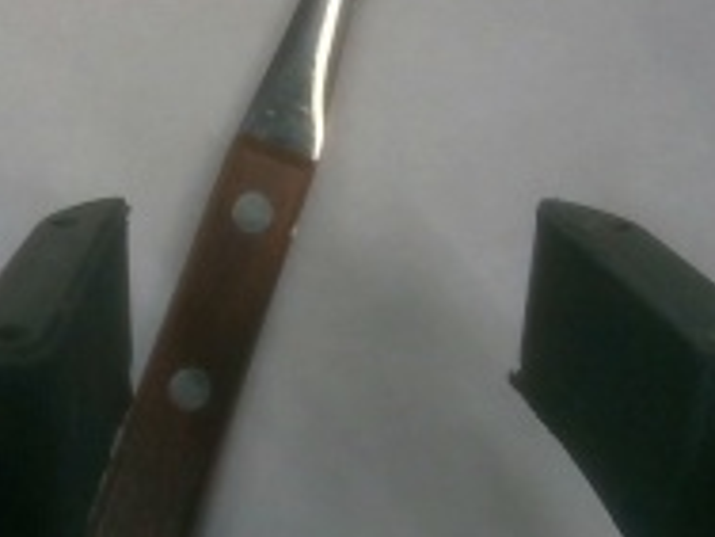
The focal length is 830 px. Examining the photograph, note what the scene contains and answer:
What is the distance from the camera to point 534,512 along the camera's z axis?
0.444ft

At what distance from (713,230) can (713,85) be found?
0.075 feet

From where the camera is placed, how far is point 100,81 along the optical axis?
125 mm

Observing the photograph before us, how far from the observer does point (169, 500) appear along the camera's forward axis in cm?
11.8

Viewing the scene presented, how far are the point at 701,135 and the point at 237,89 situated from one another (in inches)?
2.89

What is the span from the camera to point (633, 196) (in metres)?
0.135

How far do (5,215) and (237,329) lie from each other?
0.134 feet

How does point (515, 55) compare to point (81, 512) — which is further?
point (515, 55)

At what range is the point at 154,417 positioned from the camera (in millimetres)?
115

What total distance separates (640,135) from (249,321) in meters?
0.068

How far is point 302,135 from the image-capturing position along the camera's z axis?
12.8 centimetres

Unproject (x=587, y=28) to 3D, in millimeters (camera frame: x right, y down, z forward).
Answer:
(36, -38, 134)

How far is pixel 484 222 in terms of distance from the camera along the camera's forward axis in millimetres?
133

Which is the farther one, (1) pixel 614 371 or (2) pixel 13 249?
(2) pixel 13 249

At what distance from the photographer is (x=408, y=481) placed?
0.436 ft

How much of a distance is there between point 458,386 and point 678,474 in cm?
5.8

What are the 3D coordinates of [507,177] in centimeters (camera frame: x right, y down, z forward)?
(2.3, -1.5, 13.3)

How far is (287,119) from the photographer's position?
127mm

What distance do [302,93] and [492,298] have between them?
0.044 meters

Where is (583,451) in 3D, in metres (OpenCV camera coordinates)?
(0.023, 0.019, 0.093)
